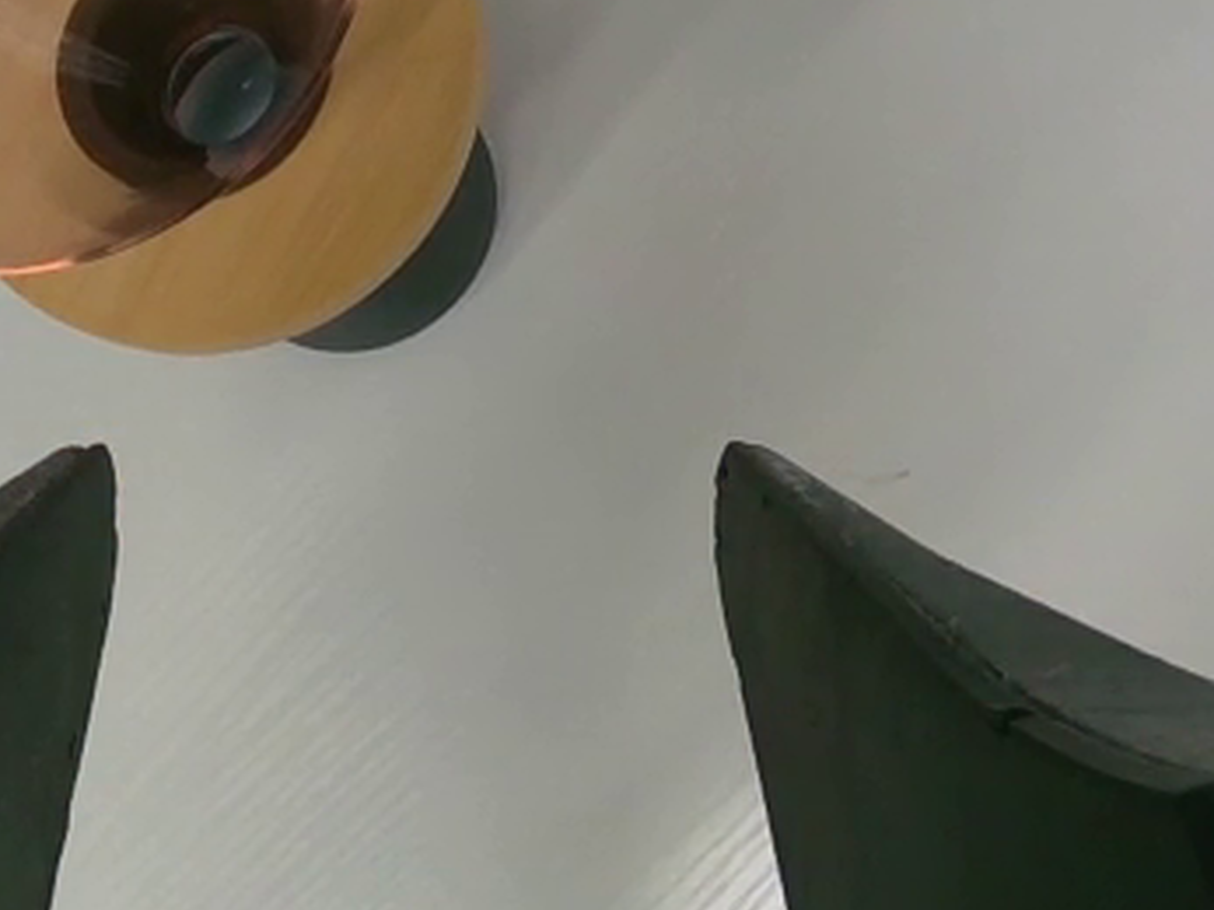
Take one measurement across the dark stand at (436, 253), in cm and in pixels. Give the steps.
Physical size ≈ 6.5 cm
Opposite edges: (349, 352), (496, 187)
Size in pixels = sqrt((496 - 349)^2 + (352 - 187)^2) = 221 px
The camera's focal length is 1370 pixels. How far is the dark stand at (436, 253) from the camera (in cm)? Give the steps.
Depth = focal length * physical size / size in pixels = 1370 * 6.5 / 221 = 40.3 cm
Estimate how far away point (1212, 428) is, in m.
0.36
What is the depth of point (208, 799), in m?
0.40
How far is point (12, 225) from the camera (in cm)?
28.0
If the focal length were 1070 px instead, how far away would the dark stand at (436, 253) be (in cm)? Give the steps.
Depth = focal length * physical size / size in pixels = 1070 * 6.5 / 221 = 31.5 cm
